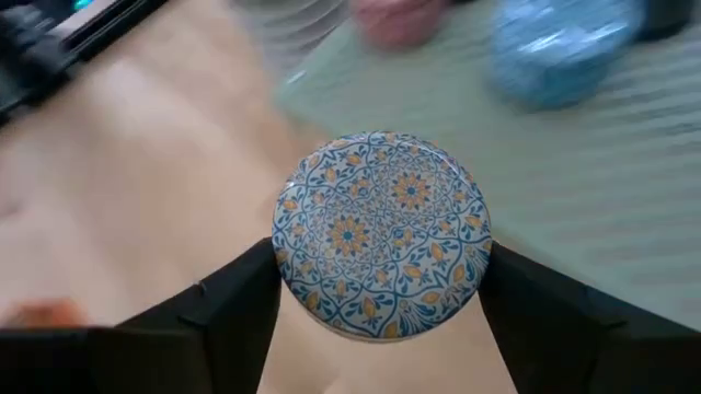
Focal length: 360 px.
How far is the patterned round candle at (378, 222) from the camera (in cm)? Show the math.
Physical size ≈ 6.1 cm
Edge pixels: (358, 135), (406, 337)
Size in the image = √((406 - 358)² + (337 - 135)²) = 208 px
Distance = focal length × physical size / size in the image = 360 × 6.1 / 208 = 10.6 cm
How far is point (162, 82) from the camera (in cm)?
52.3
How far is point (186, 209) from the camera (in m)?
0.397
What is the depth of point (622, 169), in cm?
17.2
